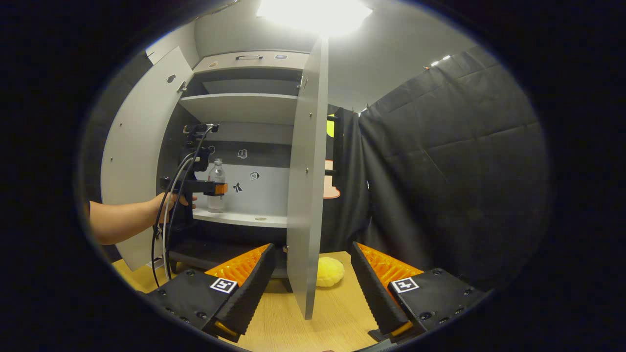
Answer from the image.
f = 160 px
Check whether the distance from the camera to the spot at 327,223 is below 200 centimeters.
Yes

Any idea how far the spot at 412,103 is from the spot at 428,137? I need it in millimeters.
288 millimeters

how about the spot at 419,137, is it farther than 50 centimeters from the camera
Yes

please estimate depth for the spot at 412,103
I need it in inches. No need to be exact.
29 inches

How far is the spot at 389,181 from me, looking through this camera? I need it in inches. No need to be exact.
38 inches

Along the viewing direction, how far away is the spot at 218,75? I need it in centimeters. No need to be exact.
40 centimeters

